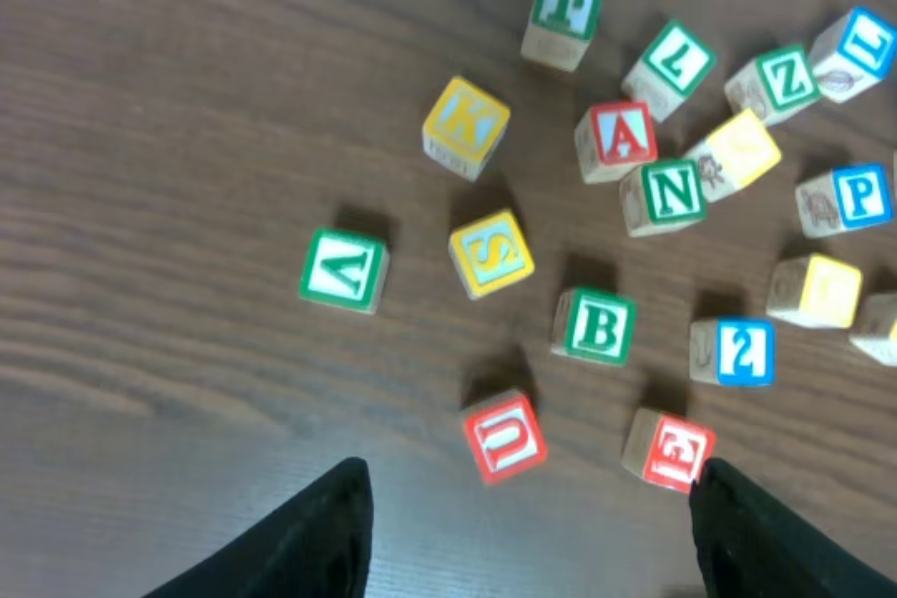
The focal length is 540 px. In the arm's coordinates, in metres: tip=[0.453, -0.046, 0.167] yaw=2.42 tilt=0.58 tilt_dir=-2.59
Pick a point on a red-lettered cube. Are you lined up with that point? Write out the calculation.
Red-lettered cube: pixel (504, 437)
Where the gripper would land: (459, 400)
Gap right in the picture ≈ 0.018 m
Gap up in the picture ≈ -0.013 m
Picture right, in the arm's axes = (cos(yaw), sin(yaw)) = (cos(2.42), sin(2.42)) = (-0.751, 0.661)
Picture up, in the arm's axes = (-sin(yaw), cos(yaw)) = (-0.661, -0.751)
Move = gap right × picture right + gap up × picture up = 0.018 × (-0.751, 0.661) + (-0.013) × (-0.661, -0.751) = (-0.005, 0.022) m
New position = tip + move = (0.453, -0.046) + (-0.005, 0.022) = (0.448, -0.024) m
Distance to move = √((-0.005)² + 0.022²) = 0.023 m
Lined up (within 0.02 m)? 0.023 ≥ 0.02, so no
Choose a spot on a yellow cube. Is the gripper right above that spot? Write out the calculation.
Yellow cube: pixel (814, 291)
Where the gripper would land: (459, 400)
Gap right in the picture ≈ 0.171 m
Gap up in the picture ≈ 0.056 m
Picture right, in the arm's axes = (cos(yaw), sin(yaw)) = (cos(2.42), sin(2.42)) = (-0.751, 0.661)
Picture up, in the arm's axes = (-sin(yaw), cos(yaw)) = (-0.661, -0.751)
Move = gap right × picture right + gap up × picture up = 0.171 × (-0.751, 0.661) + 0.056 × (-0.661, -0.751) = (-0.165, 0.071) m
New position = tip + move = (0.453, -0.046) + (-0.165, 0.071) = (0.288, 0.025) m
Distance to move = √((-0.165)² + 0.071²) = 0.180 m
Lined up (within 0.02 m)? 0.180 ≥ 0.02, so no
